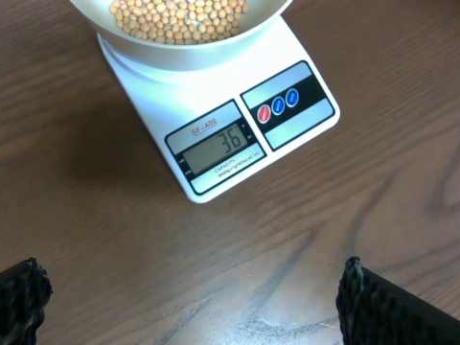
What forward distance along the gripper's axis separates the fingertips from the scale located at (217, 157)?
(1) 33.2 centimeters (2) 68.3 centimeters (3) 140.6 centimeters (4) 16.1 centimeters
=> 4
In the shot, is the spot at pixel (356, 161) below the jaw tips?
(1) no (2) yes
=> 1
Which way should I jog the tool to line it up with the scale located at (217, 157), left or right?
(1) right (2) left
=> 1
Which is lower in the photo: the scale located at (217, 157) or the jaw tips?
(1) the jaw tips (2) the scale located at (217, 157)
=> 1
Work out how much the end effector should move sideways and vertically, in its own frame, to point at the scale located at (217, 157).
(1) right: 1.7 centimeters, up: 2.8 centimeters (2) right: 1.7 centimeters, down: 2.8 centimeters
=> 2
